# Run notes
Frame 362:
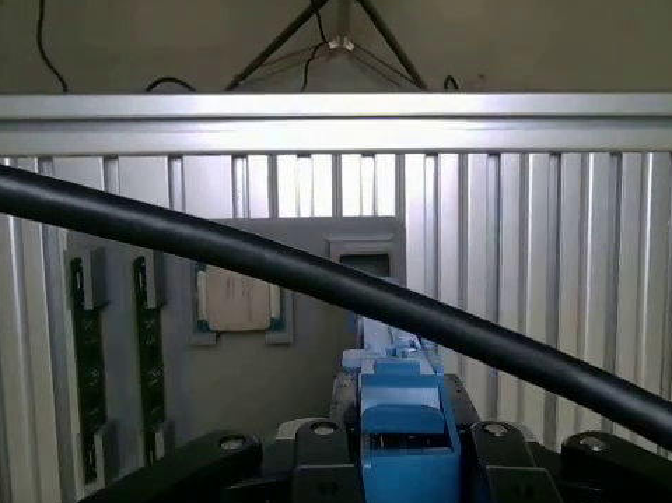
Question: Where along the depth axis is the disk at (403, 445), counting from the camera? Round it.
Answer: 11 cm.

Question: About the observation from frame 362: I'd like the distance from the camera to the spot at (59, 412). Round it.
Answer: 36 cm.

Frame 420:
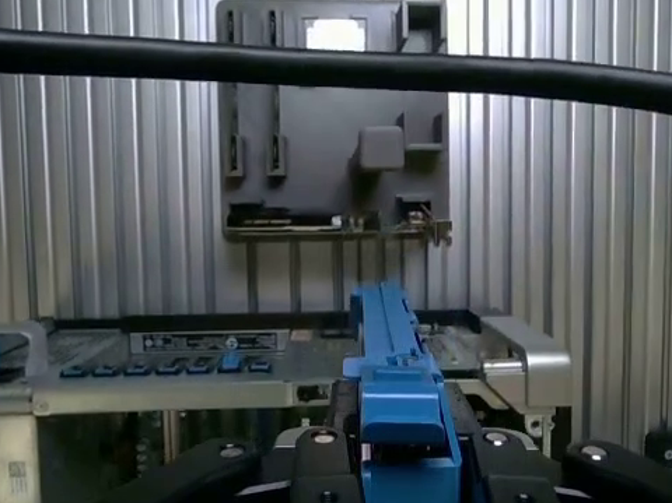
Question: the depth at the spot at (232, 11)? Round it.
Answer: 47 cm.

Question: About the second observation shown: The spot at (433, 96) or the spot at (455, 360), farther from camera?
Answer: The spot at (433, 96).

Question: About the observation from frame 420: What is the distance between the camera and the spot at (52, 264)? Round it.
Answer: 50 cm.

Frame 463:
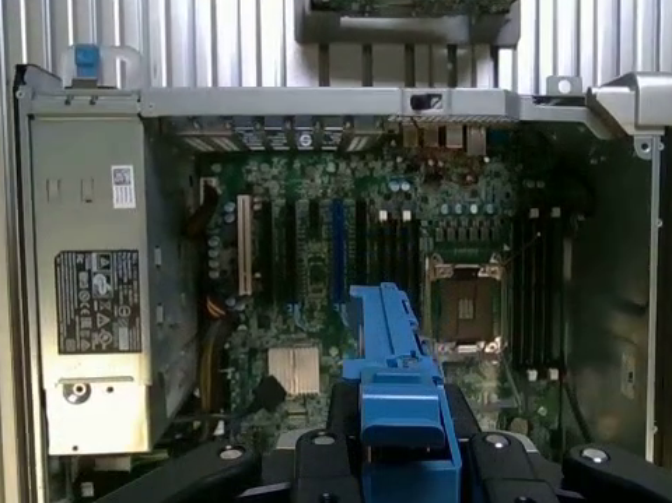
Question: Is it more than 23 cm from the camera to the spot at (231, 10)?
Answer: Yes.

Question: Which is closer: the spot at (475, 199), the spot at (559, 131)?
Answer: The spot at (559, 131).

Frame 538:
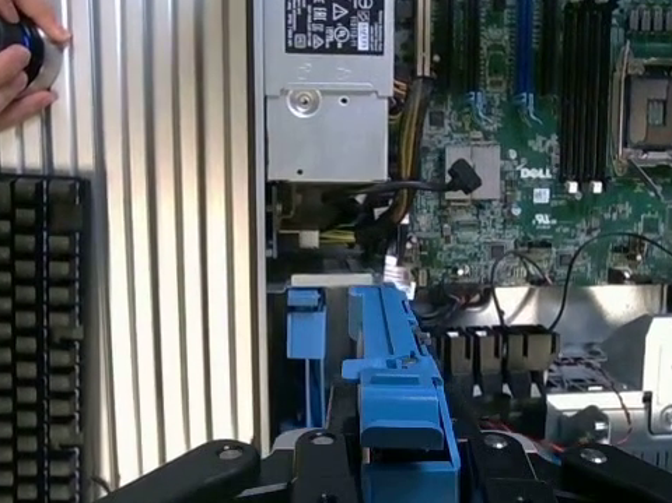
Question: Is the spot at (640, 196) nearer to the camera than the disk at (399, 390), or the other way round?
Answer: The disk at (399, 390).

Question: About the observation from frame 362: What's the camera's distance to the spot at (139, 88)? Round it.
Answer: 117 cm.

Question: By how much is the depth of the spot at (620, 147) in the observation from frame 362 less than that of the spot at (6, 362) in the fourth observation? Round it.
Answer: 8 cm.

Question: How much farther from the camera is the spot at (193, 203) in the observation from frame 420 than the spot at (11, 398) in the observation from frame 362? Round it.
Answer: 15 cm.

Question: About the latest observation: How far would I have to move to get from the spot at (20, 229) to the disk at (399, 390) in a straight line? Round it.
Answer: 39 cm.

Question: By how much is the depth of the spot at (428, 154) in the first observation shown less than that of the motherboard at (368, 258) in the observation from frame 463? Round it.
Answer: 15 cm.

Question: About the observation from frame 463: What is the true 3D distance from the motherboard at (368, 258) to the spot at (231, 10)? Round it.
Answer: 25 cm.

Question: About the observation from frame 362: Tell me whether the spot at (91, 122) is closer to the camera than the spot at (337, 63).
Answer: Yes.

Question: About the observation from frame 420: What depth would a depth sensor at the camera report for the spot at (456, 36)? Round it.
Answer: 50 cm.

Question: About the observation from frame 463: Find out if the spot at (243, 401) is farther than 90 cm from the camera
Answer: No.

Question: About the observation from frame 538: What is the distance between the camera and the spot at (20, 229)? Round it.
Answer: 42 cm.

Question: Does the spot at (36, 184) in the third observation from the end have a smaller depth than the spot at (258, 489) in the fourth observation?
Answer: No.

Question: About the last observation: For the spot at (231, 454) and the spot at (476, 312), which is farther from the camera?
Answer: The spot at (476, 312).

